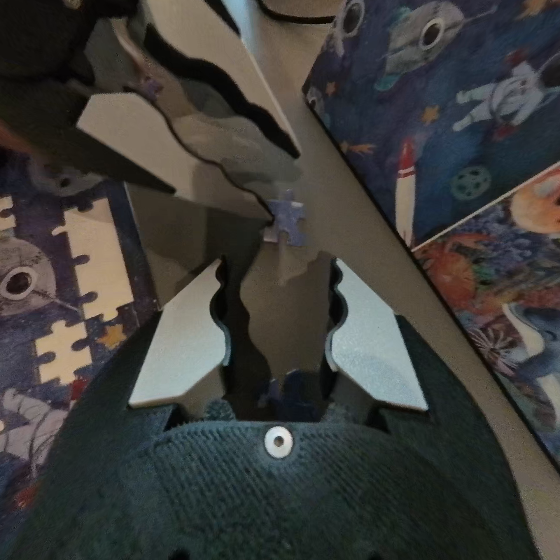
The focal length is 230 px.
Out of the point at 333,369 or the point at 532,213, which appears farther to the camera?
the point at 532,213

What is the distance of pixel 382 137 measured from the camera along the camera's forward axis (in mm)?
147

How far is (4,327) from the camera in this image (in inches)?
5.70

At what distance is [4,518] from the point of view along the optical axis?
0.12 meters

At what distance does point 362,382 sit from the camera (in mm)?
66

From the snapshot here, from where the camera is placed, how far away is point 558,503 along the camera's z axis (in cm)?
12.2

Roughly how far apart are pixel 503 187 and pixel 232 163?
0.528ft

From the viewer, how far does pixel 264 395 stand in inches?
5.33

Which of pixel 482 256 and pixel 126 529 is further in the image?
pixel 482 256

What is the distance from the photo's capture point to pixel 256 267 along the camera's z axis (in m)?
0.15

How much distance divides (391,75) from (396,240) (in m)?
0.09

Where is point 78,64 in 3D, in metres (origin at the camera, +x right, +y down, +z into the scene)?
(-0.073, -0.078, 0.085)

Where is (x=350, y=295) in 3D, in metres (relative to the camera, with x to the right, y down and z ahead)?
(0.030, 0.007, 0.099)

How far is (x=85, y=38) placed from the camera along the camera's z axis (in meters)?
0.09

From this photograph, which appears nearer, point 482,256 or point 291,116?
point 482,256

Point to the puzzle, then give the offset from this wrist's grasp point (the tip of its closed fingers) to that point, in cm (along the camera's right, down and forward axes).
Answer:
[60, 272], offset (-14.3, 1.0, 0.1)

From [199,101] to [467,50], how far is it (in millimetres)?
171

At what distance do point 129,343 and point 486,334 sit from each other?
17.4cm
